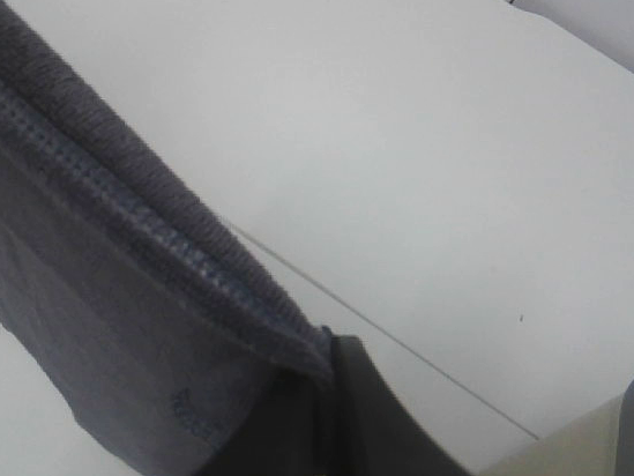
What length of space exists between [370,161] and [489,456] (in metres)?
0.290

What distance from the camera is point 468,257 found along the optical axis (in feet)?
1.835

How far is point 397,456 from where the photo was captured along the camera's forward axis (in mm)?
76

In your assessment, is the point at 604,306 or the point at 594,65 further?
the point at 594,65

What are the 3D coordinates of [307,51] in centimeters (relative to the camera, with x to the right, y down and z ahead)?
(-1.0, -20.4, 63.1)

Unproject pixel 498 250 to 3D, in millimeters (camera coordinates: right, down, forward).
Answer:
(181, 12, 578)

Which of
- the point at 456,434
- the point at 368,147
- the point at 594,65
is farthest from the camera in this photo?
the point at 594,65

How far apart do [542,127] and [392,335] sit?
0.371 m

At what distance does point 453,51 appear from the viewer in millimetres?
719

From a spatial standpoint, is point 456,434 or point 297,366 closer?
point 297,366

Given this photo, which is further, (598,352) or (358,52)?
(358,52)

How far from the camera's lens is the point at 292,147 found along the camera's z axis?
0.556m

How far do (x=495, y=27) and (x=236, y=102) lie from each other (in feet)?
1.358

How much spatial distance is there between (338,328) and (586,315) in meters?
0.264

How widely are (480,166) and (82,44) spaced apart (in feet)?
1.370

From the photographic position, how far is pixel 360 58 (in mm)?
654

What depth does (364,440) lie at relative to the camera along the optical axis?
80mm

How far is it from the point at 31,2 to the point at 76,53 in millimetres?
70

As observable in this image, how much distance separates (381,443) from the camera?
0.080 metres

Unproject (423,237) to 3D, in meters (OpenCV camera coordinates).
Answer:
(0.102, -0.001, 0.554)

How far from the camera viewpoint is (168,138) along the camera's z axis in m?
0.512

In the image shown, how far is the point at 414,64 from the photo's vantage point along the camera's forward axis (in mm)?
681

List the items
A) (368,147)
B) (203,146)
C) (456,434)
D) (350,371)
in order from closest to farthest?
1. (350,371)
2. (456,434)
3. (203,146)
4. (368,147)
